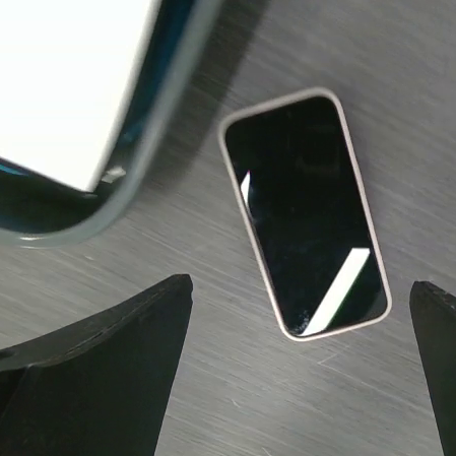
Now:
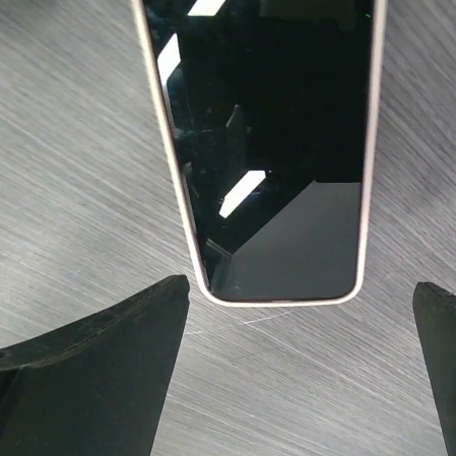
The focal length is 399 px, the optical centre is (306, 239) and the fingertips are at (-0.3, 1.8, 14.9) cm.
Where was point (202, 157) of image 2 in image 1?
[270, 233]
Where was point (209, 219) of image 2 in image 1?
[280, 274]
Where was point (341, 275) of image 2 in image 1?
[376, 300]
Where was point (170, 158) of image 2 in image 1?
[252, 241]
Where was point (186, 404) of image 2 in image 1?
out of view
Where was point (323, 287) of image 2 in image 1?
[365, 312]
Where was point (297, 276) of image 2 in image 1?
[344, 305]
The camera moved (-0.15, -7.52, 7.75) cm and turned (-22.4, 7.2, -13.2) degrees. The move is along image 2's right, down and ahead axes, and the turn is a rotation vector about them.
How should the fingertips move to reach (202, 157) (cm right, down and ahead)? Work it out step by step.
Match in image 1: (270, 233)
Lens distortion: small
With the camera's turn undone = (270, 233) rotated by (22.4, -7.2, 13.2) degrees = (235, 51)
Shift in y = 51 - 157 = -106 px
Pixels from centre = 51 - 239 = -188 px
Depth = (focal length * move down - pixels from centre * move ahead) / shift = (399 * (-7.52) - (-188) * 7.75) / (-106) = (-3000.48 - (-1457)) / (-106) = -1543.48 / (-106) = 14.6 cm
Right of the camera = (x - centre x) * depth / focal length = (202 - 306) * 14.6 / 399 = -3.8 cm
Down from the camera = (y - centre y) * depth / focal length = (157 - 239) * 14.6 / 399 = -3.0 cm
From the fingertips = (right, down, depth) - fingertips = (-3.8, -3.0, 14.6) - (-0.3, 1.8, 14.9) = (-3.5, -4.8, -0.3) cm
If I closed now, would that point be between the fingertips? no
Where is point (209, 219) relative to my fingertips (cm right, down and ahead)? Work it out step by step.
Match in image 1: (280, 274)
Lens distortion: small
With the camera's turn undone = (280, 274) rotated by (22.4, -7.2, 13.2) degrees = (237, 101)
Shift in y = 101 - 219 = -118 px
Pixels from centre = 101 - 239 = -138 px
Depth = (focal length * move down - pixels from centre * move ahead) / shift = (399 * (-7.52) - (-138) * 7.75) / (-118) = (-3000.48 - (-1069.5)) / (-118) = -1930.98 / (-118) = 16.4 cm
Right of the camera = (x - centre x) * depth / focal length = (209 - 306) * 16.4 / 399 = -4.0 cm
Down from the camera = (y - centre y) * depth / focal length = (219 - 239) * 16.4 / 399 = -0.8 cm
From the fingertips = (right, down, depth) - fingertips = (-4.0, -0.8, 16.4) - (-0.3, 1.8, 14.9) = (-3.7, -2.6, 1.5) cm
If I closed now, would that point be between the fingertips? no
